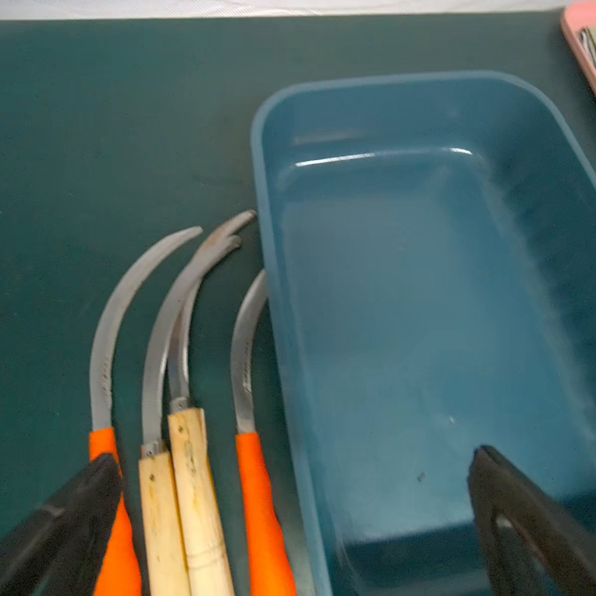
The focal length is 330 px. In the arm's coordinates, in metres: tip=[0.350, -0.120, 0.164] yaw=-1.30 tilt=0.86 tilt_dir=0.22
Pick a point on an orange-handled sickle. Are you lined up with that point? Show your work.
Orange-handled sickle: at (262, 495)
Spot straight below the gripper: (271, 454)
Offset right in the picture: about -0.006 m
Offset up in the picture: about -0.023 m
Picture right, in the arm's axes = (cos(yaw), sin(yaw)) = (cos(-1.30), sin(-1.30)) = (0.267, -0.964)
Picture up, in the arm's axes = (-sin(yaw), cos(yaw)) = (0.964, 0.267)
Move = offset right * picture right + offset up * picture up = -0.006 * (0.267, -0.964) + (-0.023) * (0.964, 0.267) = (-0.024, 0.000) m
Target = tip + move = (0.350, -0.120) + (-0.024, 0.000) = (0.326, -0.120) m
Length of the move = sqrt((-0.024)^2 + 0.000^2) = 0.024 m
Lined up (within 0.02 m)? 0.024 >= 0.02, so no
